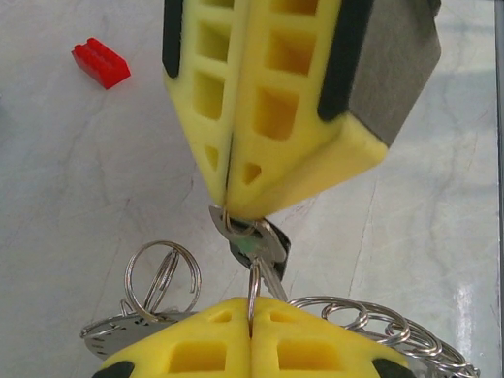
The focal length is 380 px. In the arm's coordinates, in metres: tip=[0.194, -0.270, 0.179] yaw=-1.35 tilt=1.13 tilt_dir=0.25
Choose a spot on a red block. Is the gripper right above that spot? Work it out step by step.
Red block: pixel (95, 58)
Going straight down, the gripper lands: below the image
Offset right in the image ≈ -0.168 m
Offset up in the image ≈ 0.314 m
Image right, in the arm's axes = (cos(yaw), sin(yaw)) = (cos(-1.35), sin(-1.35)) = (0.219, -0.976)
Image up, in the arm's axes = (-sin(yaw), cos(yaw)) = (0.976, 0.219)
Move = offset right × image right + offset up × image up = -0.168 × (0.219, -0.976) + 0.314 × (0.976, 0.219) = (0.270, 0.233) m
Target = tip + move = (0.194, -0.270) + (0.270, 0.233) = (0.464, -0.037) m
Distance to move = √(0.270² + 0.233²) = 0.357 m
Lined up (within 0.02 m)? 0.357 ≥ 0.02, so no
